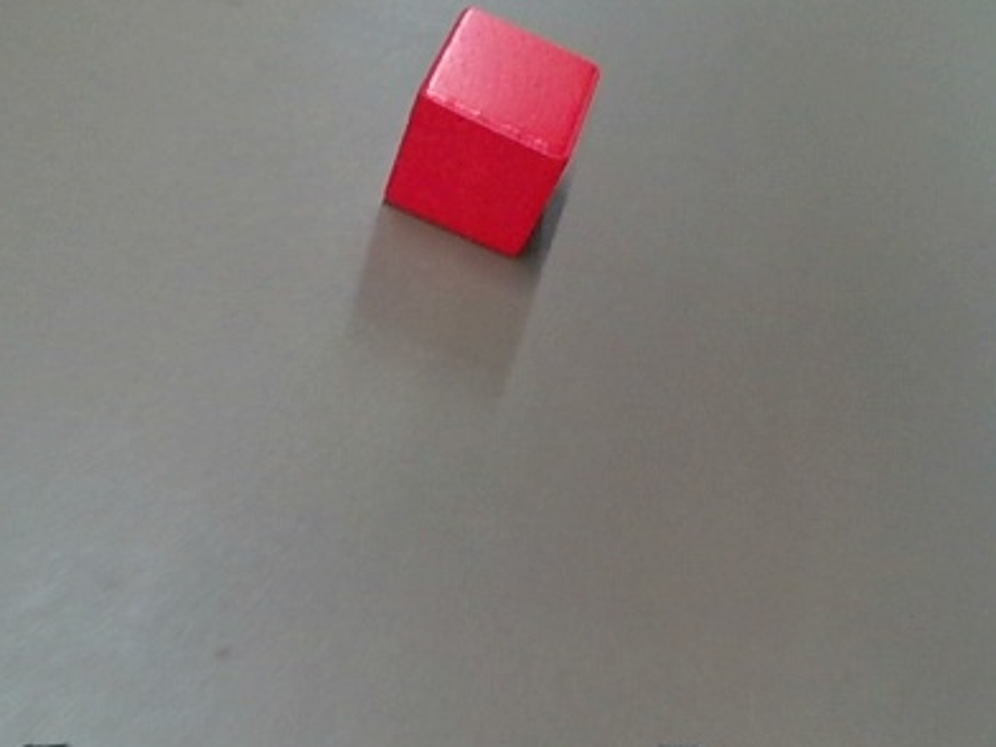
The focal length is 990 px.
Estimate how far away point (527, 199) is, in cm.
30.6
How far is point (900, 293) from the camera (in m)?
0.371
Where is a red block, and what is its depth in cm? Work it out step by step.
Pixel: (496, 123)
Edge pixels: (449, 227), (534, 37)
Span in pixels = sqrt((534 - 449)**2 + (227 - 37)**2) = 208 px
Real span ~ 6.5 cm
Distance = focal length * real span / span in pixels = 990 * 6.5 / 208 = 30.9 cm
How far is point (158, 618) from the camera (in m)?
0.235
